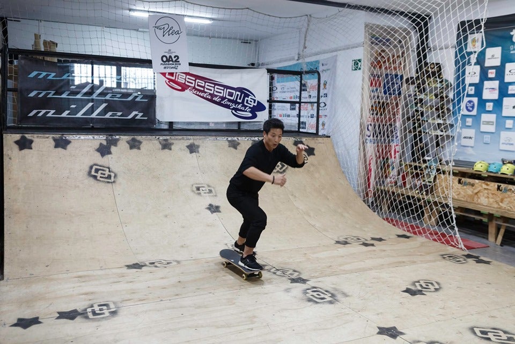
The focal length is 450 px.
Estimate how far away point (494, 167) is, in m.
6.328
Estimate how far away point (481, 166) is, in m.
6.484
